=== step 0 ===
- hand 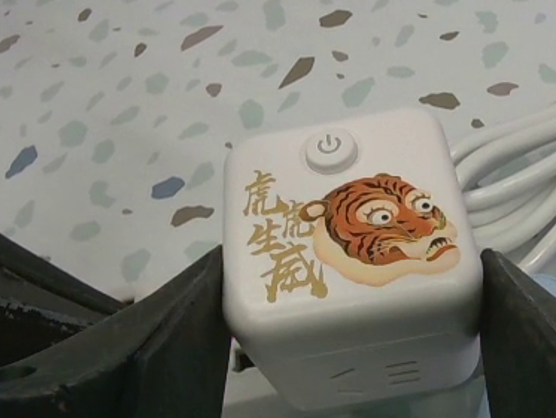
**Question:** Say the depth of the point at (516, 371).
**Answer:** About 4.1 inches

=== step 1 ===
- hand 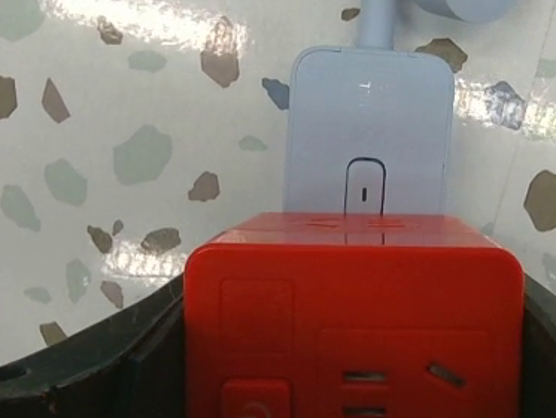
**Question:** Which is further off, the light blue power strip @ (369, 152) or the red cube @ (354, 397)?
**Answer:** The light blue power strip

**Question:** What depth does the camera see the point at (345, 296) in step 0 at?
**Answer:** About 4.8 inches

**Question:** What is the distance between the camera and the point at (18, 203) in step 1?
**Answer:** About 7.8 inches

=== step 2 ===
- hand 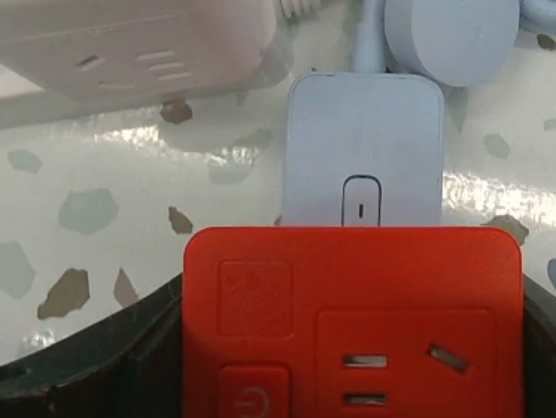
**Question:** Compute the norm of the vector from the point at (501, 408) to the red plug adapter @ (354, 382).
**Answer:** About 1.0 inches

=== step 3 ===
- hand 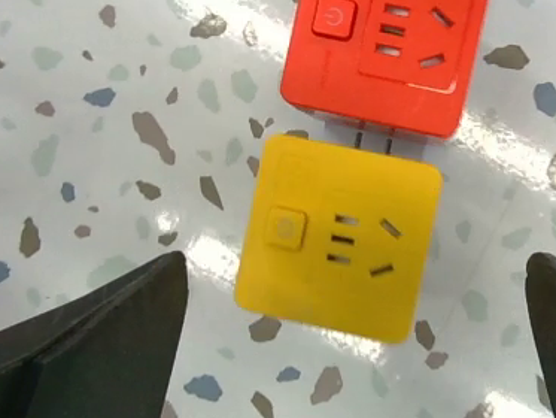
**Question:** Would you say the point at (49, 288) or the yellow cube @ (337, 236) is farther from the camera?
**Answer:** The point at (49, 288)

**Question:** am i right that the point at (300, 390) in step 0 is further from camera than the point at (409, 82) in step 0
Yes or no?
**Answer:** No

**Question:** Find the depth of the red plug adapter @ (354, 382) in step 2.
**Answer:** About 3.9 inches

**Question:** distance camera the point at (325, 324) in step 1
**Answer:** About 4.0 inches

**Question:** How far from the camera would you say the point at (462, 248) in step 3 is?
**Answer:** About 10.2 inches

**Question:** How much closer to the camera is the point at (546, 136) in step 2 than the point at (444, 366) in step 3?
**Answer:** 3.4 inches

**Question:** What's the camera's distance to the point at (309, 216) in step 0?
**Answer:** About 5.3 inches

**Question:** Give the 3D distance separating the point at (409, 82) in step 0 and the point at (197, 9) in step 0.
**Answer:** About 6.0 inches

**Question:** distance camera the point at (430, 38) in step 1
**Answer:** About 6.9 inches

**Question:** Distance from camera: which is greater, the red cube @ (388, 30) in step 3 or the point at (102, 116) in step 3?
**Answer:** The point at (102, 116) in step 3

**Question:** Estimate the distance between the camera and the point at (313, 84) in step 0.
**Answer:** About 11.8 inches

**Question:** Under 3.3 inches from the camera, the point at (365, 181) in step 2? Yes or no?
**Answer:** No

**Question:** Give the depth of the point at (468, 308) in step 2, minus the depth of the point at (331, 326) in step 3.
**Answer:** -3.7 inches

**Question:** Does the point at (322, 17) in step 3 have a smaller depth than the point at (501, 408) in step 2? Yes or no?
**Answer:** No

